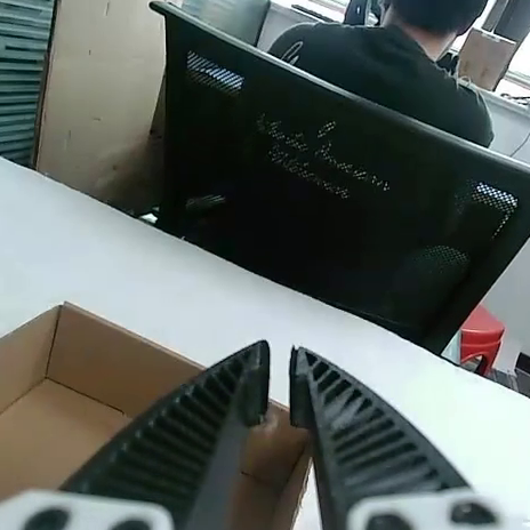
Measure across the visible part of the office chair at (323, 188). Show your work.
Physical size ≈ 42.2 cm
Edge pixels: (165, 119), (506, 267)
Size in the image = √((506 - 165)² + (267 - 119)²) = 372 px
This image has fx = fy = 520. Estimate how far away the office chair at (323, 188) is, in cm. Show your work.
Depth = focal length · physical size / size in the image = 520 · 42.2 / 372 = 59.0 cm
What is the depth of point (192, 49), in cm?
56.9
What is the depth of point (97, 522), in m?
0.072
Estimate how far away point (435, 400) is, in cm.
41.6
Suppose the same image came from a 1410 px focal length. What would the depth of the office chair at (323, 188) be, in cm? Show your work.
Depth = focal length · physical size / size in the image = 1410 · 42.2 / 372 = 160.0 cm
